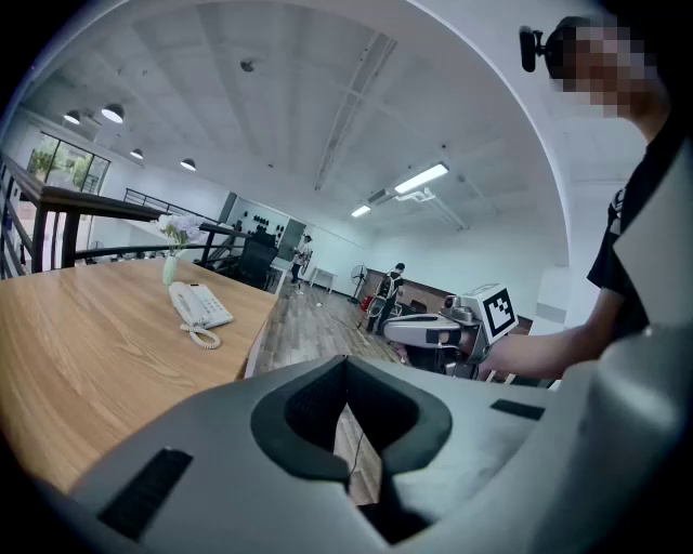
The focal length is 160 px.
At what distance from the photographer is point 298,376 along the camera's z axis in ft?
0.246

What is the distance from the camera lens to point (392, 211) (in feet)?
14.933

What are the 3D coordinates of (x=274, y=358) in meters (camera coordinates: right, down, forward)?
(-0.726, 0.835, 1.519)

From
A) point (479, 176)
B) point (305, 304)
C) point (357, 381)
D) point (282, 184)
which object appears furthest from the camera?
point (282, 184)

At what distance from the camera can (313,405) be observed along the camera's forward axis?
70 millimetres

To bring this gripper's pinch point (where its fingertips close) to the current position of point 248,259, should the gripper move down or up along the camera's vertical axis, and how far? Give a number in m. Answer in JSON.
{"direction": "up", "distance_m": 0.334}

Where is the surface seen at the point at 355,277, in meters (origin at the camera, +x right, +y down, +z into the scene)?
(0.403, -0.023, 6.042)

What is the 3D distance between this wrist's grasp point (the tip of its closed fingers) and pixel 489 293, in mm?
199

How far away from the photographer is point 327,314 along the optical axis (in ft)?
11.768

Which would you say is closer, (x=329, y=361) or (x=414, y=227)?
(x=329, y=361)

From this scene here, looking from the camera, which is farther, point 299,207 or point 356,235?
point 356,235

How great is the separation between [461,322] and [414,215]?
4.766 meters

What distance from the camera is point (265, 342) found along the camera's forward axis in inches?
67.37

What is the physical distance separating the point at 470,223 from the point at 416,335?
3762 mm

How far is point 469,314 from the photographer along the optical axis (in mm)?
187

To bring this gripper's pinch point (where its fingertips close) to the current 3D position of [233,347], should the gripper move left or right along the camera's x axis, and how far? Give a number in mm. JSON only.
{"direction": "left", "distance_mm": 344}

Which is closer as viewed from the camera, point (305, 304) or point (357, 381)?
point (357, 381)

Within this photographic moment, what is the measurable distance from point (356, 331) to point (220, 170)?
6.624 meters

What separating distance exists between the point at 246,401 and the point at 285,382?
2.1 cm

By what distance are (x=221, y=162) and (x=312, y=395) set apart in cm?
704.5

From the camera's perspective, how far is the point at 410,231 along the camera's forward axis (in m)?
4.524

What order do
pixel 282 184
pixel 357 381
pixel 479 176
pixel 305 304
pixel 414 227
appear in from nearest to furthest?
pixel 357 381
pixel 479 176
pixel 305 304
pixel 414 227
pixel 282 184

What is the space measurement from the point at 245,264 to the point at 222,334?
81.74 inches

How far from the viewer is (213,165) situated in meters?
4.030

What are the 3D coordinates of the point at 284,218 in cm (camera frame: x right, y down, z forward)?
(-223.0, -222.2, 563.3)

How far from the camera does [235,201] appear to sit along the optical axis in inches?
205.54

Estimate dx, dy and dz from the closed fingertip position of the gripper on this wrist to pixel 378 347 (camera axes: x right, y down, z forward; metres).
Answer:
(0.610, 1.234, 2.738)
